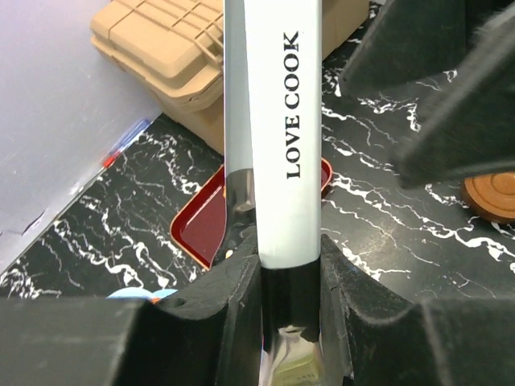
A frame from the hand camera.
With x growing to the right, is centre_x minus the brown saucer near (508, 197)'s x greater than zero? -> No.
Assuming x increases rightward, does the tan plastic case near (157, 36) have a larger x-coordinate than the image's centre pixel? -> No.
